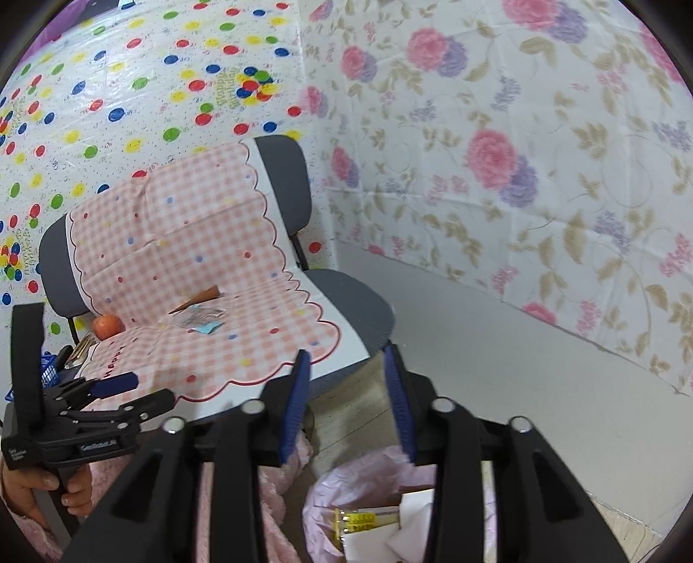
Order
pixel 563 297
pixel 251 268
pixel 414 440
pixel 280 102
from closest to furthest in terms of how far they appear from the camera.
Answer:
pixel 414 440 < pixel 563 297 < pixel 251 268 < pixel 280 102

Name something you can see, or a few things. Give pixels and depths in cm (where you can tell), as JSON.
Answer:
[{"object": "blue basket", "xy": [50, 374]}, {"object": "wrapper", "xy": [203, 318], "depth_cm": 45.8}]

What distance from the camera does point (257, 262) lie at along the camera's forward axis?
61.3cm

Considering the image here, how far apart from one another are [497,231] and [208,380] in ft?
1.753

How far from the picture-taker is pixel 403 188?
60.0 centimetres

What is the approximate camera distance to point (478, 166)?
41.0 cm

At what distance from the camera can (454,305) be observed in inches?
23.57

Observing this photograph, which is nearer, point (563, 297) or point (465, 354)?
point (563, 297)

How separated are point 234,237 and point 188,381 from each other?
14.53 inches

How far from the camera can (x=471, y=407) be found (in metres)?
0.653

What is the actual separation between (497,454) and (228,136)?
0.891 meters

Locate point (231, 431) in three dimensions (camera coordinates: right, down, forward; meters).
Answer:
(-0.032, 0.039, 0.063)

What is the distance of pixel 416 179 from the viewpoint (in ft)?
1.817

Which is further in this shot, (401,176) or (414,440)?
(401,176)

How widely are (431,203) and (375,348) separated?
36.5cm

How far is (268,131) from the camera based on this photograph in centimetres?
72.0

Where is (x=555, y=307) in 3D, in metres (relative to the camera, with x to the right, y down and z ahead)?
(0.375, 0.027, 0.369)

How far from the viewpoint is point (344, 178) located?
781 mm
